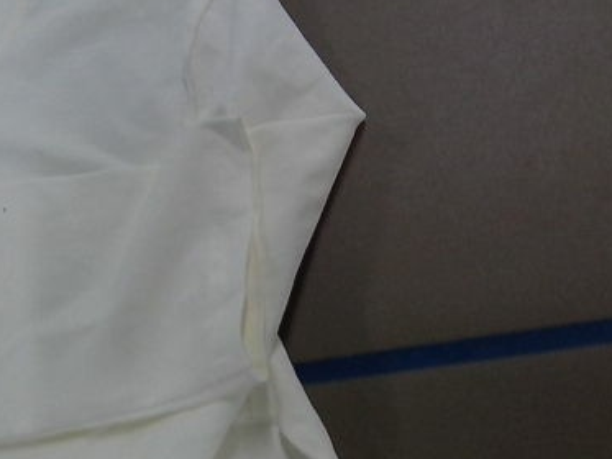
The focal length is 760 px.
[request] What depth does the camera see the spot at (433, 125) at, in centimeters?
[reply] 33.9
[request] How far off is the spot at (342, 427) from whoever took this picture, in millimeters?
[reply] 307
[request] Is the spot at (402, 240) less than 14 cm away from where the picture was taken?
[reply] No.
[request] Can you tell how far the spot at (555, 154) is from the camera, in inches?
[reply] 12.8
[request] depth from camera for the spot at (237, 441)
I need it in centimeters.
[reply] 31.3
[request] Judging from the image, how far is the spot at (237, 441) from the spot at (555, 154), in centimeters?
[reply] 18.0
